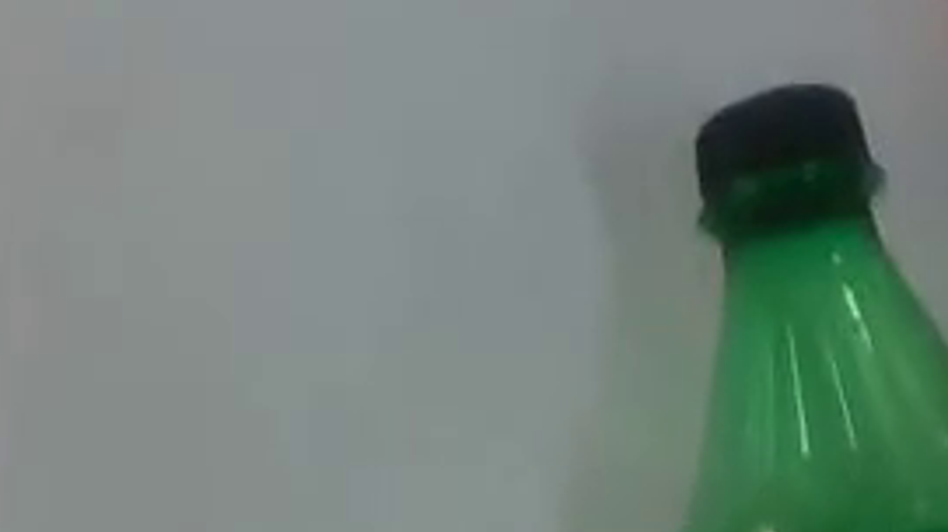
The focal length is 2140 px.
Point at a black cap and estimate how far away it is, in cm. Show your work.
Pixel: (785, 138)
Edges: (698, 154), (862, 135)
Size in pixels = sqrt((862 - 698)**2 + (154 - 135)**2) = 165 px
True size ~ 2.7 cm
Depth = focal length * true size / size in pixels = 2140 * 2.7 / 165 = 35.0 cm
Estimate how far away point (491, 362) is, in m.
0.388
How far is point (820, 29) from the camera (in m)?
0.413
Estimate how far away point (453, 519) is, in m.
0.379
